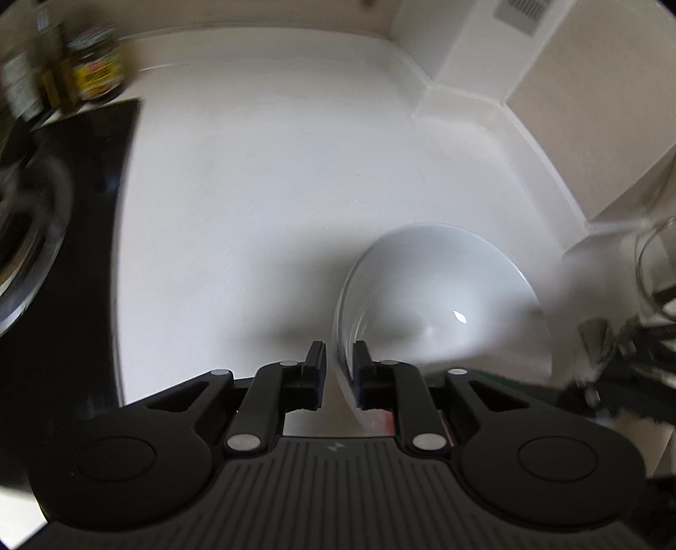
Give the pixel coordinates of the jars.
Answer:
(95, 64)

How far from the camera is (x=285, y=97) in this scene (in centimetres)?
34.4

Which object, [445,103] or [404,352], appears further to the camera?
[445,103]

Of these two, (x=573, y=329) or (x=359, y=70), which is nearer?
(x=573, y=329)

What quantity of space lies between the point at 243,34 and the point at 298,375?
1.497 ft

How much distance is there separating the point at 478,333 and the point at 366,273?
3.51 inches

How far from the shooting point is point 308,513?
0.132ft

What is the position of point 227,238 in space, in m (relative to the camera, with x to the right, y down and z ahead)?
(-0.091, -0.031, 0.245)

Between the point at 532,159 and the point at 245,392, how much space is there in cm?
46.1

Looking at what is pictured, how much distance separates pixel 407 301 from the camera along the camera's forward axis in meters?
0.197

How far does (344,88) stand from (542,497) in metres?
0.460

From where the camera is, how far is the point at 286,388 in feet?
0.309

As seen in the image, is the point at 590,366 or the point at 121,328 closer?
the point at 121,328

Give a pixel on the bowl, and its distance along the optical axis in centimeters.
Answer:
[459, 315], 19.8 centimeters

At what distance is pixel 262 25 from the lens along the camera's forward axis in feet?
1.092

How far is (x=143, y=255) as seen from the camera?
8.59 inches

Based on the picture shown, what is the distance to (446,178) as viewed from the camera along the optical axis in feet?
1.151

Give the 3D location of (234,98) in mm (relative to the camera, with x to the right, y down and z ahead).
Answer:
(-126, -214, 322)

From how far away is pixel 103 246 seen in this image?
206 mm
